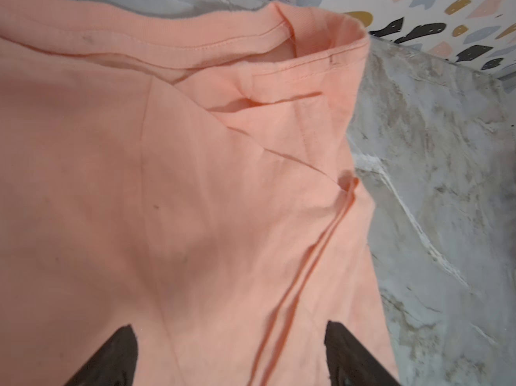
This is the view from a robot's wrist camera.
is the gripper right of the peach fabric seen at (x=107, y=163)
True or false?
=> true
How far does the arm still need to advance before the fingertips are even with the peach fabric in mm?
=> 46 millimeters
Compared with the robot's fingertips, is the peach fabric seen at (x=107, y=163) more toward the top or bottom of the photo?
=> top
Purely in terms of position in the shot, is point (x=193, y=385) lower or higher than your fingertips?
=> lower
